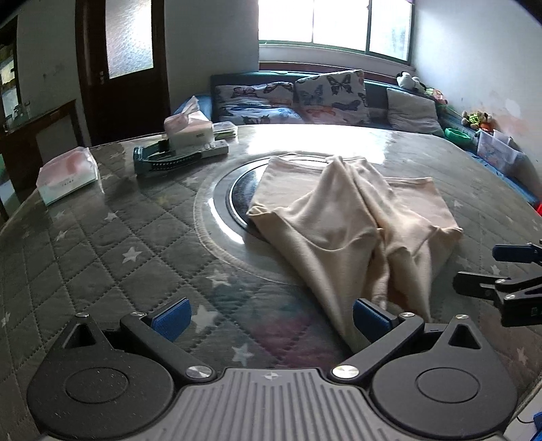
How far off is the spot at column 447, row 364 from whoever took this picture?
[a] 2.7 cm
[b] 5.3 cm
b
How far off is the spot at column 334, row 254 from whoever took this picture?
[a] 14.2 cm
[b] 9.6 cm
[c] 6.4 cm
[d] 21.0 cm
d
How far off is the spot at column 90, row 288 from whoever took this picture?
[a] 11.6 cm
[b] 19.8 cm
b
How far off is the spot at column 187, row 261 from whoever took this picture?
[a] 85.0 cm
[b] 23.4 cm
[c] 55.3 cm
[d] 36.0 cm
b
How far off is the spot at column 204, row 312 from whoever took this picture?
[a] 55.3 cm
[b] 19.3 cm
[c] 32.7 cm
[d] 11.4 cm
b
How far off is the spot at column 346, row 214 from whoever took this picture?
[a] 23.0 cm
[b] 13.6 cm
a
